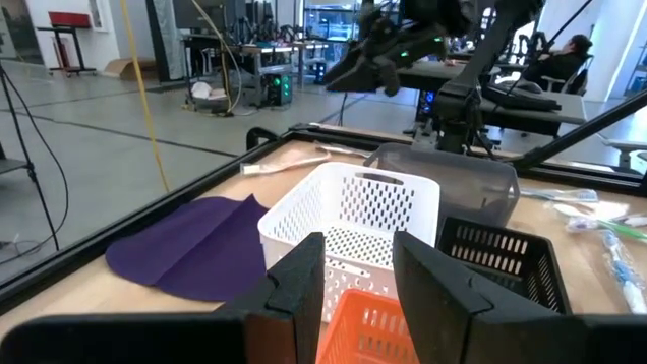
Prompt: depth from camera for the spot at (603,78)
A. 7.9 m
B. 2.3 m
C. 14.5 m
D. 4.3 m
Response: D. 4.3 m

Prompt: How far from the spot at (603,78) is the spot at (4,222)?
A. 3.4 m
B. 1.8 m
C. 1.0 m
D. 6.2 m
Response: D. 6.2 m

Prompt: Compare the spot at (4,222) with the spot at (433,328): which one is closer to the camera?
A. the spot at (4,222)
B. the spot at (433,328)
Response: B. the spot at (433,328)

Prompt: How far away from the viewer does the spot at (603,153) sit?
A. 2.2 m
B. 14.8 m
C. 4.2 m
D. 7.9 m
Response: A. 2.2 m

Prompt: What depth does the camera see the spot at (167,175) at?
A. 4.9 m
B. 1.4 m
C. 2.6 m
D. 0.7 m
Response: C. 2.6 m

